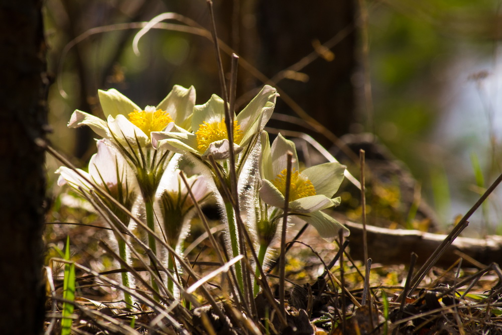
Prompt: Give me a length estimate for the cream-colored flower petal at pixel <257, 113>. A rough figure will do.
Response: 3 cm

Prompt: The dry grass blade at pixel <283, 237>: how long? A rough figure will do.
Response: 7 cm

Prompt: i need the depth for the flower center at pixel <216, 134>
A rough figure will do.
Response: 30 cm

